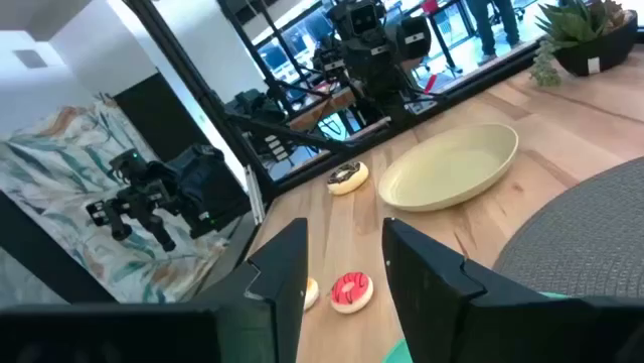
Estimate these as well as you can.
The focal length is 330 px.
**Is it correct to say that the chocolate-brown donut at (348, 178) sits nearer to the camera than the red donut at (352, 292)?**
no

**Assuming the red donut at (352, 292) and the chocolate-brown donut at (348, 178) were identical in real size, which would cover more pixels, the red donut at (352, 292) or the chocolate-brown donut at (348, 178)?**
the red donut

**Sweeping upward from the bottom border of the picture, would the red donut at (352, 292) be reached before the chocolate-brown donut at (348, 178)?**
yes

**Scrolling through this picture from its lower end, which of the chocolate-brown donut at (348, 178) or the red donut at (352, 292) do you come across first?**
the red donut

